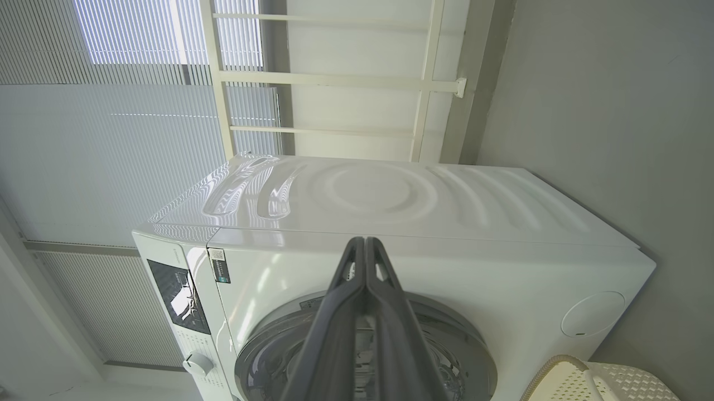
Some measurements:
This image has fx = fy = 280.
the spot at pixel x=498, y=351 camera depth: 438 millimetres
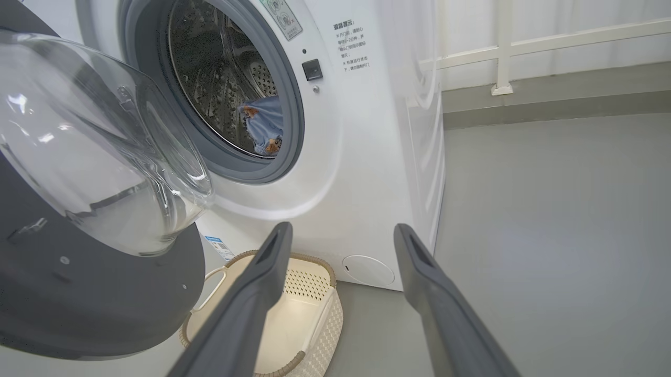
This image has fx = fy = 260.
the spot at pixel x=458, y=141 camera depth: 828 millimetres
